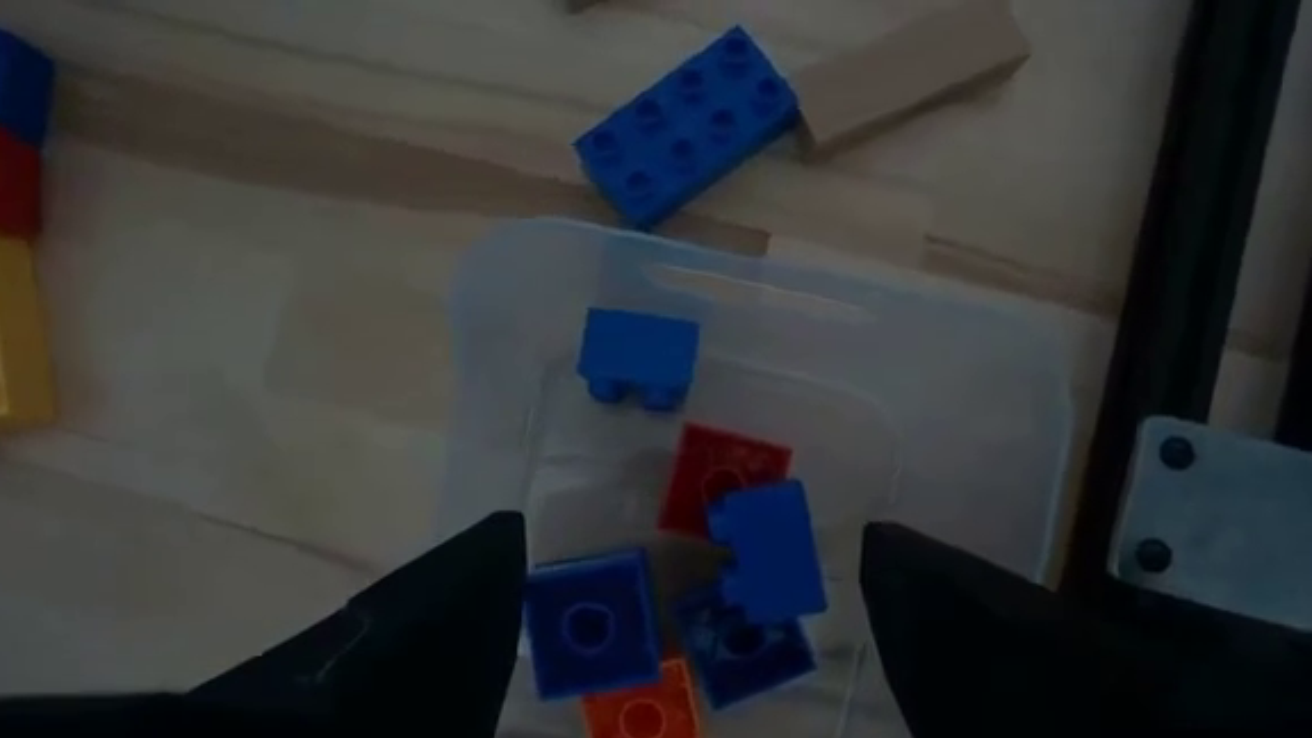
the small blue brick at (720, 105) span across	3.4 centimetres
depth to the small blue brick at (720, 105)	22.5 centimetres
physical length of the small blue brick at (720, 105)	6.4 centimetres
